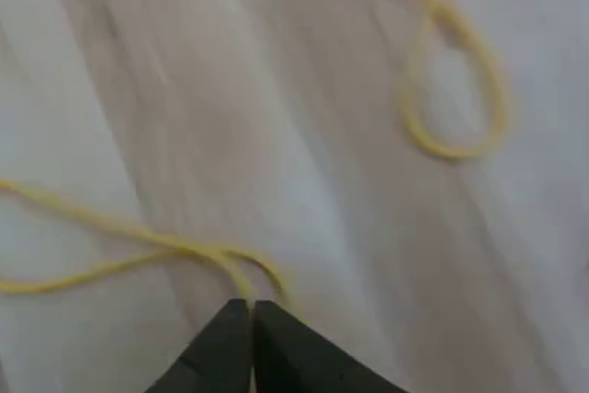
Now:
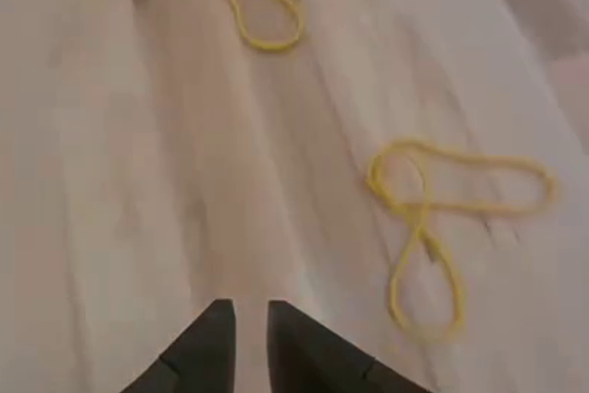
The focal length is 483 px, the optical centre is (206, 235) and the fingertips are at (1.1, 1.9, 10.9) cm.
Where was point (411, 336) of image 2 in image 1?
[436, 153]
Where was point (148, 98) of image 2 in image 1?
out of view
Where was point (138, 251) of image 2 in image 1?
[22, 103]
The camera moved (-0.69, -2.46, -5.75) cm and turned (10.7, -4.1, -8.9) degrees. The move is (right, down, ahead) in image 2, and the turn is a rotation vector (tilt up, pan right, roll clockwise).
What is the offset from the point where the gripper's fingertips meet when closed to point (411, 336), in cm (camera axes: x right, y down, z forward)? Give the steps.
Match in image 1: (436, 153)
Lens distortion: small
Corrected for the turn = (436, 153) rotated by (-10.7, 4.1, 8.9) degrees = (481, 283)
Shift in x = 481 − 411 = 70 px
Pixels from centre = 481 − 206 = 275 px
Depth = (focal length × move right − pixels from centre × move ahead) / shift = (483 × (-0.69) − 275 × (-5.75)) / 70 = (-333.27 − (-1581.25)) / 70 = 1247.98 / 70 = 17.8 cm
Right of the camera = (x − centre x) × depth / focal length = (411 − 206) × 17.8 / 483 = 7.6 cm
Down from the camera = (y − centre y) × depth / focal length = (336 − 235) × 17.8 / 483 = 3.7 cm
From the fingertips = (right, down, depth) − fingertips = (7.6, 3.7, 17.8) − (1.1, 1.9, 10.9) = (6.5, 1.8, 6.9) cm
Is that point where the fingertips would close? no
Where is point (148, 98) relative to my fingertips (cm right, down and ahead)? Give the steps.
Match in image 1: out of view, so can't triangulate
Depth by eye ≈ 21.3 cm
Right of the camera = (x − centre x) × depth / focal length = (148 − 206) × 21.3 / 483 = -2.6 cm
Down from the camera = (y − centre y) × depth / focal length = (98 − 235) × 21.3 / 483 = -6.0 cm
From the fingertips = (right, down, depth) − fingertips = (-2.6, -6.0, 21.3) − (1.1, 1.9, 10.9) = (-3.7, -7.9, 10.4) cm
Is that point where the fingertips would close? no
